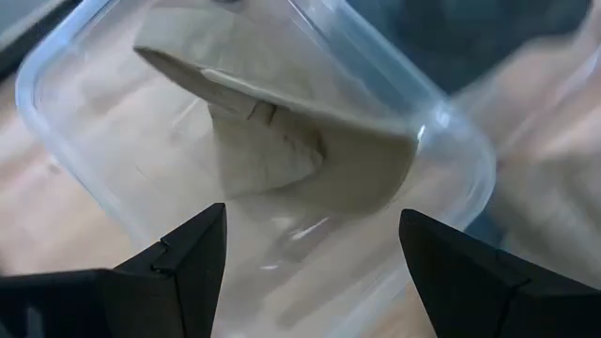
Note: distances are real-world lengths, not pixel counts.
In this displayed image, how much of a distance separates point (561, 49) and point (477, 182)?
169mm

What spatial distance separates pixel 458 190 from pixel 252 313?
256 mm

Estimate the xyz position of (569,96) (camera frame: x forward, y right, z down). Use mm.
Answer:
(320, 284, -80)

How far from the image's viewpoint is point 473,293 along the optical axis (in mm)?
74

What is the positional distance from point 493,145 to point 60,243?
1.580 ft

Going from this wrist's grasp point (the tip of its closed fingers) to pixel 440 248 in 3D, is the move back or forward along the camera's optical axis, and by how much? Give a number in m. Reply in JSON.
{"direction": "back", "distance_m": 0.024}

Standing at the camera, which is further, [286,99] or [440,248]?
[286,99]

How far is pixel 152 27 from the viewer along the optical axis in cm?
19.0

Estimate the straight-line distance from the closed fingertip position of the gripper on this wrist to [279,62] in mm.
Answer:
136

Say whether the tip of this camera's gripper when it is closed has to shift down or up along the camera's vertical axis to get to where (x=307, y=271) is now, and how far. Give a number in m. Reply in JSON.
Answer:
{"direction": "down", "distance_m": 0.087}

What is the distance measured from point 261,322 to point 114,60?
330mm

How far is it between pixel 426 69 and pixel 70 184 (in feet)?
1.27

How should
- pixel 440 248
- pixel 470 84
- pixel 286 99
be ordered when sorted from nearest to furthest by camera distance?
pixel 440 248, pixel 286 99, pixel 470 84

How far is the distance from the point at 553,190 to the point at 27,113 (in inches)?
22.81

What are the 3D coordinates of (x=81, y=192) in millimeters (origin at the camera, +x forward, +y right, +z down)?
(332, -244, 23)

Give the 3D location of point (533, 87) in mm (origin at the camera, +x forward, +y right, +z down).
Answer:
(321, 247, -90)

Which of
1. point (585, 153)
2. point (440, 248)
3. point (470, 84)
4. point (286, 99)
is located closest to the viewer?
point (440, 248)

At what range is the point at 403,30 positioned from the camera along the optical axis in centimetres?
25.1

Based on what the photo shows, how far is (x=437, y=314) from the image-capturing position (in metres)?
0.09

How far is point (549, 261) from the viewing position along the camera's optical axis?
29.4cm

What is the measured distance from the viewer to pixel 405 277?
12.60 inches

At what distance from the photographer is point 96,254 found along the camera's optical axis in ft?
1.08

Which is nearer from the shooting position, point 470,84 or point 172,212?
point 470,84

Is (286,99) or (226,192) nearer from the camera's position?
(286,99)

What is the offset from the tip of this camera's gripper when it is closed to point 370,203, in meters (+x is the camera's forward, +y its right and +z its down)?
(0.209, 0.061, 0.014)

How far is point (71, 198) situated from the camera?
33.2cm

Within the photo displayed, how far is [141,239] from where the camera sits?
1.078 feet
